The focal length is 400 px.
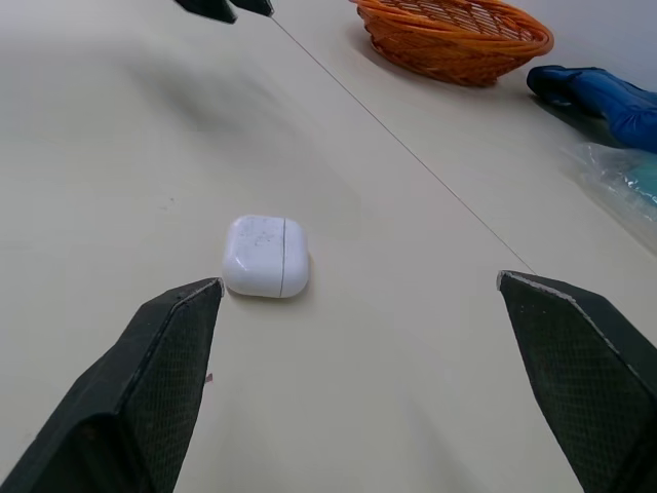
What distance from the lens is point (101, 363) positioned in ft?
0.212

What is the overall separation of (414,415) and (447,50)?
47.2 cm

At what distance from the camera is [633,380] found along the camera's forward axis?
5.9 cm

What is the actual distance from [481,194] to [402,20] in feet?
0.871

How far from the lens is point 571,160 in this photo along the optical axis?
48.3cm

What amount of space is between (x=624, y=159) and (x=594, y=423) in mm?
500

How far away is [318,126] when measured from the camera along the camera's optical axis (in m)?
0.388

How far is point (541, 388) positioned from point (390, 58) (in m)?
0.575

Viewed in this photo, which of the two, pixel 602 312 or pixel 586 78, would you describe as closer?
pixel 602 312

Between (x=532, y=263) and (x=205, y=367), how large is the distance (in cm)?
29.0

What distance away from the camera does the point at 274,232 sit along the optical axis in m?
0.241

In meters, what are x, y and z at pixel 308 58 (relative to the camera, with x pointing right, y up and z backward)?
(-0.030, 0.244, -0.516)

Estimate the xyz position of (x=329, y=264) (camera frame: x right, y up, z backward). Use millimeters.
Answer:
(-2, -12, -257)

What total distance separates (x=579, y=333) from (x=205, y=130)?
324 mm

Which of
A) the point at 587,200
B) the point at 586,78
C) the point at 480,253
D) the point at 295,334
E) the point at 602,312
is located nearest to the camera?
the point at 602,312

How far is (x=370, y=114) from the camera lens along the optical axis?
1.439 feet

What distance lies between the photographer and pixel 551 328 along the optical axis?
0.080m

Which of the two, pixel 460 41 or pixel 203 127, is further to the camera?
pixel 460 41

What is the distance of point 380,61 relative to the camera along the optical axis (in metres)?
0.570

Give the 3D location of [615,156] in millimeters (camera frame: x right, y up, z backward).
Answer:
(326, 103, -456)

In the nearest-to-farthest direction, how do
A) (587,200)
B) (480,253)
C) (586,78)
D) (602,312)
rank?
(602,312)
(480,253)
(587,200)
(586,78)

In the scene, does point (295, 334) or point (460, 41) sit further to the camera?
point (460, 41)

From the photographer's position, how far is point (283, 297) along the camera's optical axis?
22.4 centimetres
